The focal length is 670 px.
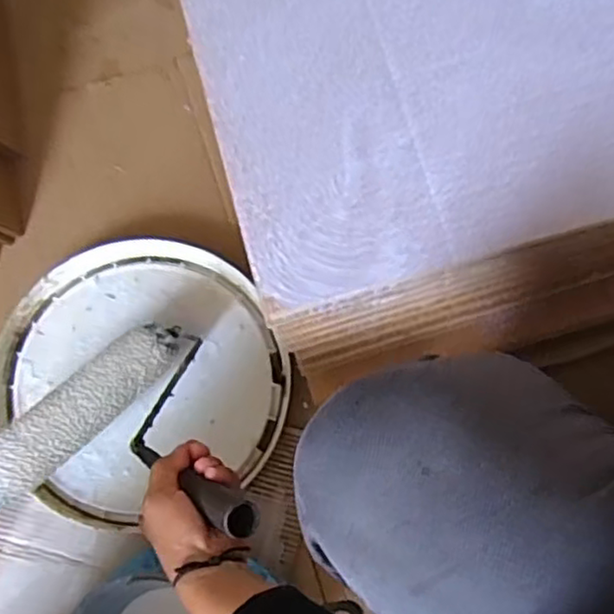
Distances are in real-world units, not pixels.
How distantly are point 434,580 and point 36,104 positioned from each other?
755 millimetres

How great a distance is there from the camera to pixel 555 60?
55.9 cm

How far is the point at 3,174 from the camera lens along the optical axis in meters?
0.812

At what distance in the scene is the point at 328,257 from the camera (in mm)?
515

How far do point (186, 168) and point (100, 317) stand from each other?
21.2 centimetres

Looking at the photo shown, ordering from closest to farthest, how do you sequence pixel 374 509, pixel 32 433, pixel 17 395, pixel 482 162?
pixel 374 509 < pixel 482 162 < pixel 32 433 < pixel 17 395

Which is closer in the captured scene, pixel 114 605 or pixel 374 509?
pixel 374 509

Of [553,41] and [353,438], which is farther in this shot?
[553,41]

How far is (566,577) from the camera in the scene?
288 millimetres

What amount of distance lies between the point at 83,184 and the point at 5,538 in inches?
15.98

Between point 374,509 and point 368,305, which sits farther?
point 368,305

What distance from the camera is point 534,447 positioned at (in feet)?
1.034

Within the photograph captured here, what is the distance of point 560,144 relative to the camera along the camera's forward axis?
0.531m

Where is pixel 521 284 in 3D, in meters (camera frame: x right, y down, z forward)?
(0.187, -0.013, 0.584)

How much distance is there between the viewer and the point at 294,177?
54.3cm

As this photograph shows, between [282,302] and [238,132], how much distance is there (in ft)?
0.464

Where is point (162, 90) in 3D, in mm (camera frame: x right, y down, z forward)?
(-166, -238, 878)

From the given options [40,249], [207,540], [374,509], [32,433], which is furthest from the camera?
[40,249]

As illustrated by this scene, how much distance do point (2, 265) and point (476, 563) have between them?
26.85 inches

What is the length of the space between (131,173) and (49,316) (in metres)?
0.195

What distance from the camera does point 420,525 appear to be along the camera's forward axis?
0.932 feet

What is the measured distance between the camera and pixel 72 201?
2.725ft

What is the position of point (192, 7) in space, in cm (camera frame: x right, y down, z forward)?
(-8.8, -22.6, 60.8)
